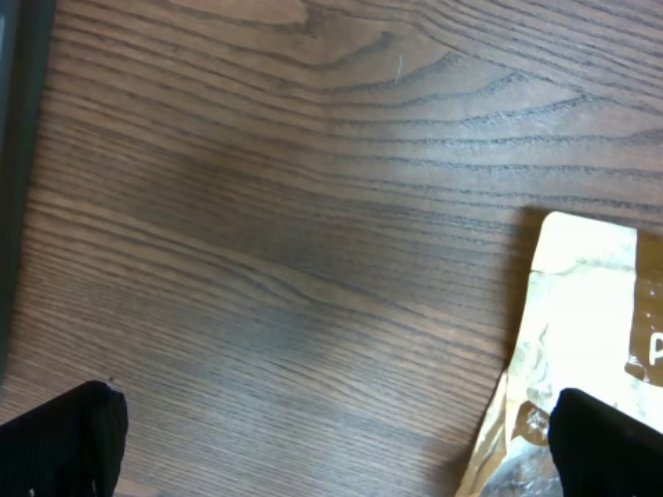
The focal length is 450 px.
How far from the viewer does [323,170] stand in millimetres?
223

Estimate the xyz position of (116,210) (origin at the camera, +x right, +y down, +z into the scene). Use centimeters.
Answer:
(-11.2, -2.0, 23.5)

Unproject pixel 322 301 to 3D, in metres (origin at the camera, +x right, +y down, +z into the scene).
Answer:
(-0.005, 0.028, 0.239)

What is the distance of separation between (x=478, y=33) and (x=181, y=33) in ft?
0.456

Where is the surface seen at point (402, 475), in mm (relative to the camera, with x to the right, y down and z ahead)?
(42, 133, 260)

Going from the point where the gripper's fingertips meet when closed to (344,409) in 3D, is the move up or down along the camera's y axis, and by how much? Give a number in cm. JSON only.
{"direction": "down", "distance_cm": 5.7}

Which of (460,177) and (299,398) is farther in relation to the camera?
(299,398)

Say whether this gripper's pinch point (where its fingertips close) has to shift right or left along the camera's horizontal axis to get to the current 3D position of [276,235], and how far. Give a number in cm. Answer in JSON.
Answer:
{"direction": "left", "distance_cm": 2.8}

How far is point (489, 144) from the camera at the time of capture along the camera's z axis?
0.215m

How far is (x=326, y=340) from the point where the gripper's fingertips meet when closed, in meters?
0.149

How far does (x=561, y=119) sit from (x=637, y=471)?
18.0 cm

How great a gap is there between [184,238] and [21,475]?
17.5 cm

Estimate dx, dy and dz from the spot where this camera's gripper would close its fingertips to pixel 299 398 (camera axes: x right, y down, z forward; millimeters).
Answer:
(-18, 51, 158)

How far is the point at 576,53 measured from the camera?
0.666 feet

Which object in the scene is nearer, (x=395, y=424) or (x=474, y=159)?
(x=474, y=159)

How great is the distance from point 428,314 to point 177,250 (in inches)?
5.39

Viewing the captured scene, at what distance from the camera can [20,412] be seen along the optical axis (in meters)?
0.268

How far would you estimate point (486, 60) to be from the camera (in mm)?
206

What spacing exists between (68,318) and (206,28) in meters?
0.173

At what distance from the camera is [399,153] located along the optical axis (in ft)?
0.718

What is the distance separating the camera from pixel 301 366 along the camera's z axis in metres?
0.248

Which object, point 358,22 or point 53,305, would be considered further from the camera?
point 53,305

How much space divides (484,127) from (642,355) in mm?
123

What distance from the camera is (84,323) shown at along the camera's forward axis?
251 millimetres

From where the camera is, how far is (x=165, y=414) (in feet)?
0.858
